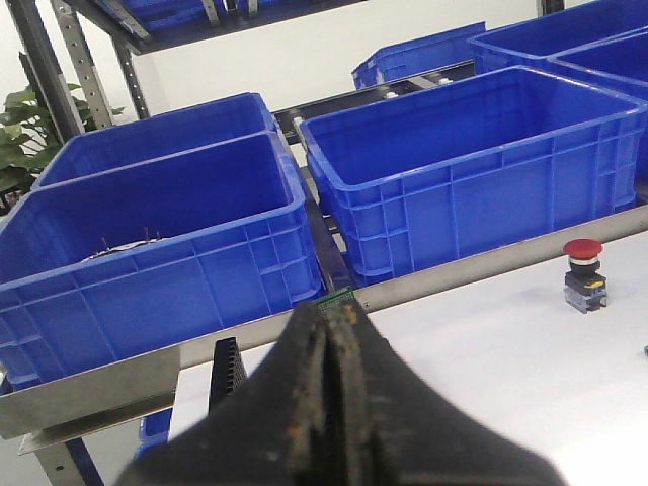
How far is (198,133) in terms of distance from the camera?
1143 mm

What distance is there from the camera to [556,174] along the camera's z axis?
2.161ft

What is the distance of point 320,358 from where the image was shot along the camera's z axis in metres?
0.105

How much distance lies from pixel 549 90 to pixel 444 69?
0.918 meters

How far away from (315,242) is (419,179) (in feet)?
0.779

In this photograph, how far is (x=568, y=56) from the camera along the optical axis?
0.915 meters

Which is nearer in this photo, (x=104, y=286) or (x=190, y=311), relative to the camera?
(x=104, y=286)

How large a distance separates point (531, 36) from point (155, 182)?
944 millimetres

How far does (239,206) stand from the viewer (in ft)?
2.940

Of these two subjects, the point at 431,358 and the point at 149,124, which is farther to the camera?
the point at 149,124

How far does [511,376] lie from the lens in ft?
1.651

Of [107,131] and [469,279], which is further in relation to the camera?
[107,131]

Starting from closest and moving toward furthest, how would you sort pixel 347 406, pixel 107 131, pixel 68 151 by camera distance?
pixel 347 406 < pixel 68 151 < pixel 107 131

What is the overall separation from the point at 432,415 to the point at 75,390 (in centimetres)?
67.4

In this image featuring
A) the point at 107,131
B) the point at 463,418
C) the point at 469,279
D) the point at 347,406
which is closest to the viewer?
the point at 463,418

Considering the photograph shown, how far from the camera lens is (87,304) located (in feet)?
1.938

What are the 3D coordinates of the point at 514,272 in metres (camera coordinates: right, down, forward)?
(0.259, 0.071, 0.680)

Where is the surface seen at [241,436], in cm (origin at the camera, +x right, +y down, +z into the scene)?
(-1.1, 2.7, 6.3)

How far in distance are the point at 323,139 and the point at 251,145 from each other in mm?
128

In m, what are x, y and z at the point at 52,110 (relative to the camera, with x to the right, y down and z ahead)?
(-0.671, -0.270, 1.232)

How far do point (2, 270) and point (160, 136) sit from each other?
533 millimetres

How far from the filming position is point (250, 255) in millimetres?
610

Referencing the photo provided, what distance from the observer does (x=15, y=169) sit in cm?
253.4
